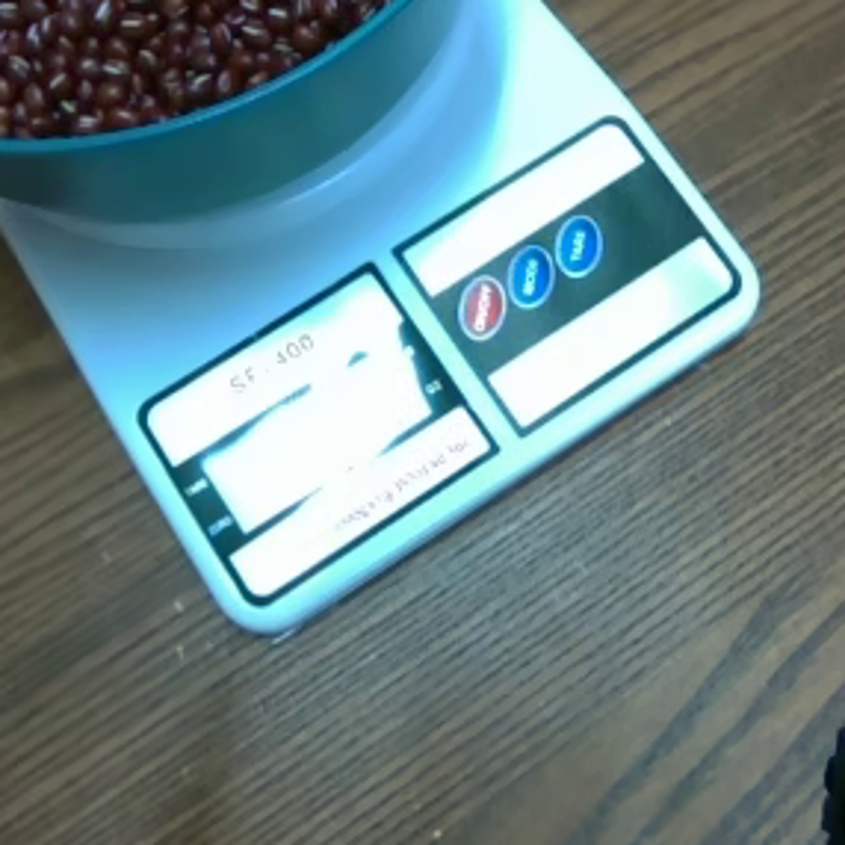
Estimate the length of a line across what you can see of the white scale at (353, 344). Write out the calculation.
Physical size ≈ 15.1 cm
Opposite edges: (116, 428), (638, 115)
Size in the image = √((638 - 116)² + (428 - 115)²) = 609 px
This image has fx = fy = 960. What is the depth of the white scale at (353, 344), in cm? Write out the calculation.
Distance = focal length × physical size / size in the image = 960 × 15.1 / 609 = 23.8 cm
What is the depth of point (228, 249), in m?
0.238
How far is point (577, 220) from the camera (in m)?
0.238
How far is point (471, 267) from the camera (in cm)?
23.6
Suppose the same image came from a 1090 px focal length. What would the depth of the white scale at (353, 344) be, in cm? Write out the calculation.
Distance = focal length × physical size / size in the image = 1090 × 15.1 / 609 = 27.0 cm
